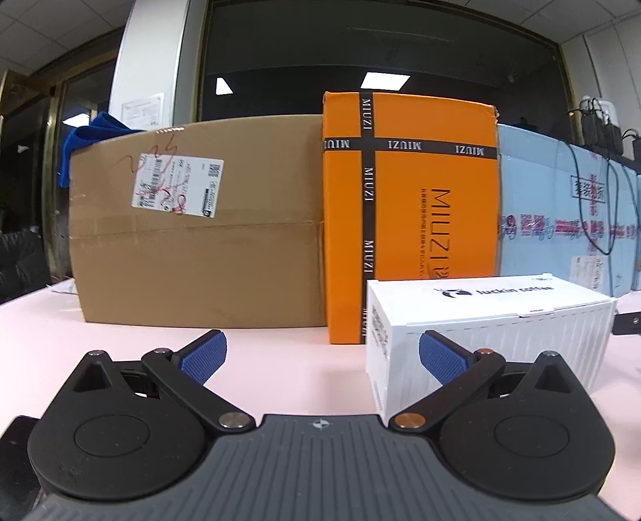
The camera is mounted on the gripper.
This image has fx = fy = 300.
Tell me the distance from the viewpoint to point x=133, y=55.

133.3cm

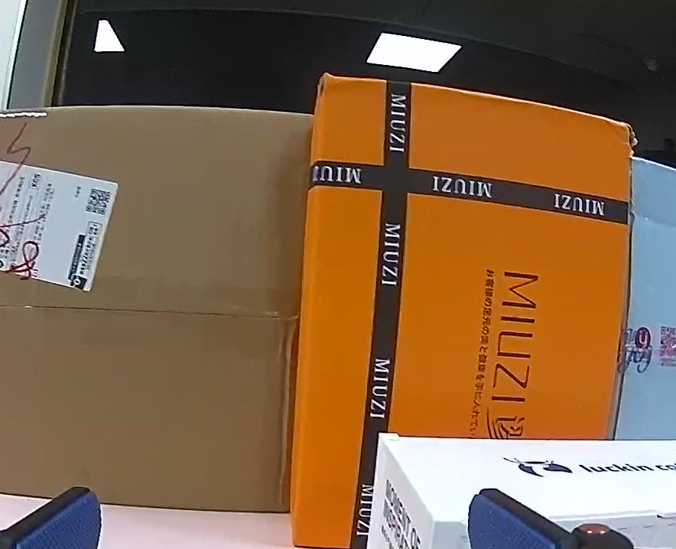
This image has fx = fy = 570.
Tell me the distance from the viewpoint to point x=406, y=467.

22.2cm

